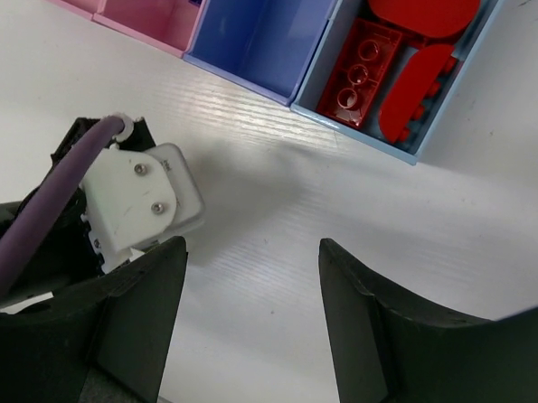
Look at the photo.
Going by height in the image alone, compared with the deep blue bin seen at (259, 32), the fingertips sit lower.
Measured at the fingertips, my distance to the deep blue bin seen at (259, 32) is 189 millimeters.
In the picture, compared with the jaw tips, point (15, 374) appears lower.
